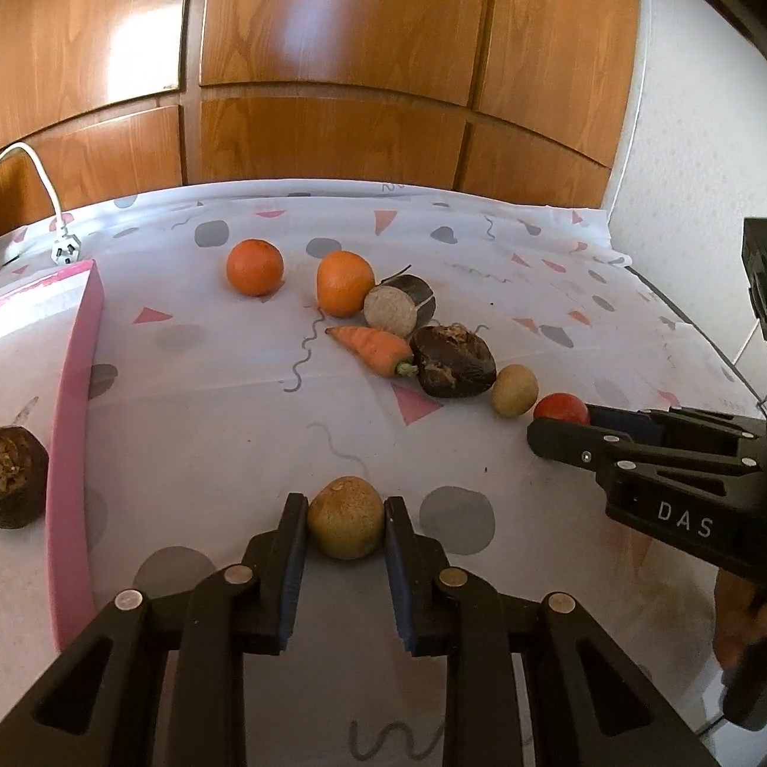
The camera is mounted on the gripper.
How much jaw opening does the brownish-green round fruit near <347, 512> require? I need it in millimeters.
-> 23 millimeters.
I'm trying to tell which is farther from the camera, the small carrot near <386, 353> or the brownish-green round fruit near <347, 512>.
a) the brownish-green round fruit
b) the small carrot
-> b
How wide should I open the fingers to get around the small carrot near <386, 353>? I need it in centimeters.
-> 1.9 centimeters.
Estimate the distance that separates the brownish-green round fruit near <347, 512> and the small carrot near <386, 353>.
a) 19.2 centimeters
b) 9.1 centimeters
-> b
